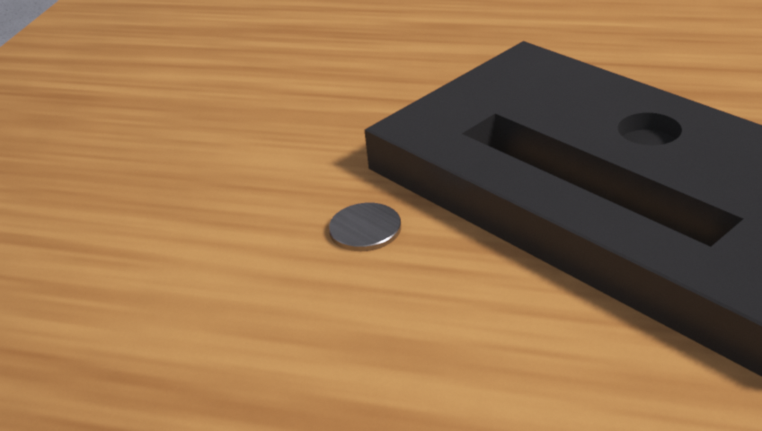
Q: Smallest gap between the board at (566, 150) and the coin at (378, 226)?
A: 1 cm.
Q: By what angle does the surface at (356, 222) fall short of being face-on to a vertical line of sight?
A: 0 degrees.
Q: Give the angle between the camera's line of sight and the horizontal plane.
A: 36 degrees.
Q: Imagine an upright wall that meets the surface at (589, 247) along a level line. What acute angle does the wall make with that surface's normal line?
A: 89 degrees.
